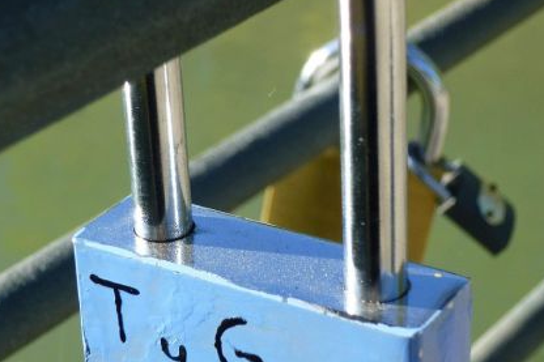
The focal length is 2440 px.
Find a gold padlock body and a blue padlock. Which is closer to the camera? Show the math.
Gold padlock body: pixel (324, 203), depth ≈ 53.0 cm
Blue padlock: pixel (264, 301), depth ≈ 27.5 cm
Depths: 27.5 < 53.0
Closer: blue padlock
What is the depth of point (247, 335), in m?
0.28
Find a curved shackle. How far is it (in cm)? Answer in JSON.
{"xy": [360, 24], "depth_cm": 25.2}
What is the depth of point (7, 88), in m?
0.21
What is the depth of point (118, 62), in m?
0.22
